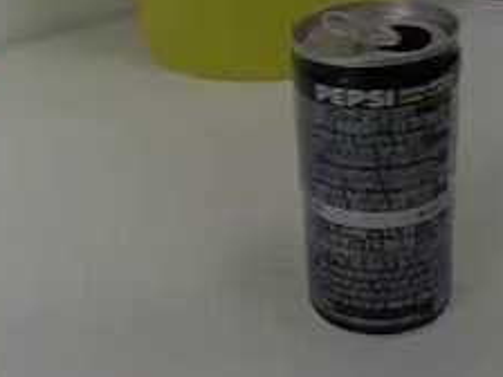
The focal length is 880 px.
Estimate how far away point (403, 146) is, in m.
0.267
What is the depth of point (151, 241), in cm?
37.4
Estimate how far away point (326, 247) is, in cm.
29.7
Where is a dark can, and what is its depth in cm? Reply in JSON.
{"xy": [376, 111], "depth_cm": 26.0}
